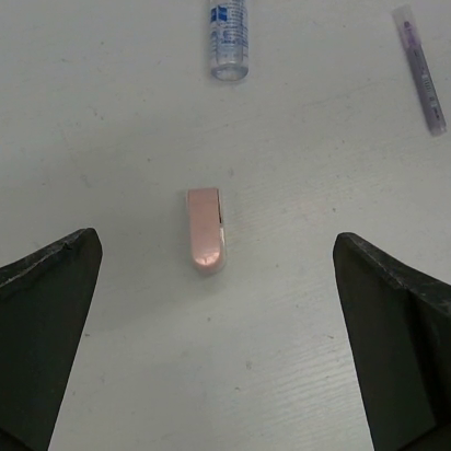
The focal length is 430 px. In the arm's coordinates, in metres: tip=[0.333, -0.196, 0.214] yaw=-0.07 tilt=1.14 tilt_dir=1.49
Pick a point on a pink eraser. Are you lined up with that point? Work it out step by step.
Pink eraser: pixel (203, 199)
Where the gripper would land if it went straight down: (219, 277)
Offset right in the picture ≈ -0.013 m
Offset up in the picture ≈ 0.054 m
Picture right, in the arm's axes = (cos(yaw), sin(yaw)) = (cos(-0.07), sin(-0.07)) = (0.998, -0.070)
Picture up, in the arm's axes = (-sin(yaw), cos(yaw)) = (0.070, 0.998)
Move = offset right × picture right + offset up × picture up = -0.013 × (0.998, -0.070) + 0.054 × (0.070, 0.998) = (-0.009, 0.055) m
Goal = tip + move = (0.333, -0.196) + (-0.009, 0.055) = (0.324, -0.141) m
Distance to move = √((-0.009)² + 0.055²) = 0.056 m
Lined up (within 0.02 m)? 0.056 ≥ 0.02, so no
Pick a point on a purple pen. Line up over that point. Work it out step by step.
Purple pen: pixel (403, 15)
Where the gripper would land if it went straight down: (219, 277)
Offset right in the picture ≈ 0.163 m
Offset up in the picture ≈ 0.232 m
Picture right, in the arm's axes = (cos(yaw), sin(yaw)) = (cos(-0.07), sin(-0.07)) = (0.998, -0.070)
Picture up, in the arm's axes = (-sin(yaw), cos(yaw)) = (0.070, 0.998)
Move = offset right × picture right + offset up × picture up = 0.163 × (0.998, -0.070) + 0.232 × (0.070, 0.998) = (0.179, 0.220) m
Goal = tip + move = (0.333, -0.196) + (0.179, 0.220) = (0.512, 0.024) m
Distance to move = √(0.179² + 0.220²) = 0.284 m
Lined up already (within 0.02 m)? 0.284 ≥ 0.02, so no
